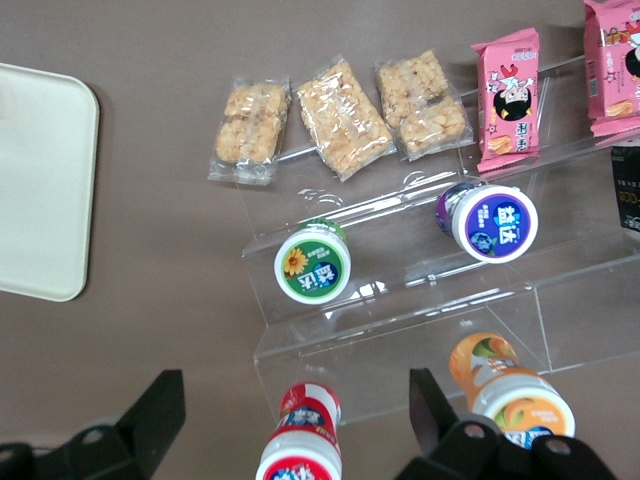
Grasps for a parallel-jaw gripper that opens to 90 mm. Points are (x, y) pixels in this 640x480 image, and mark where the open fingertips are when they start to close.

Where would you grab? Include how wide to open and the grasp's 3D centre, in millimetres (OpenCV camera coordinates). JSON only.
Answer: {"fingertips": [[463, 265], [503, 173]], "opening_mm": 76, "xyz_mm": [121, -16, 293]}

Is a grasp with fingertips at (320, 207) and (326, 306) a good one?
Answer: Yes

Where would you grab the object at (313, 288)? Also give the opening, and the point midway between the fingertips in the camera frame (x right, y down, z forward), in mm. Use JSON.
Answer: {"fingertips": [[271, 241], [360, 276]], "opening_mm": 76, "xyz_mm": [-7, 14, 306]}

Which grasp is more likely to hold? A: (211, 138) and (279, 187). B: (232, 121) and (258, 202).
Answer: A

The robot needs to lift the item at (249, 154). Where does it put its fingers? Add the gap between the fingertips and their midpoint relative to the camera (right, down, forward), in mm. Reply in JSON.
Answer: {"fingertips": [[213, 123], [293, 136]], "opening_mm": 87, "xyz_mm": [-76, -118, 410]}

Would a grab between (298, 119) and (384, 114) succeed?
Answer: No

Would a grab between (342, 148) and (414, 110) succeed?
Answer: No

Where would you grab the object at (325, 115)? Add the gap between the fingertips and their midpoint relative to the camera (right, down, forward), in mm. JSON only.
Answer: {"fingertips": [[305, 146], [375, 98]], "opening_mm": 88, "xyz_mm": [16, -124, 405]}

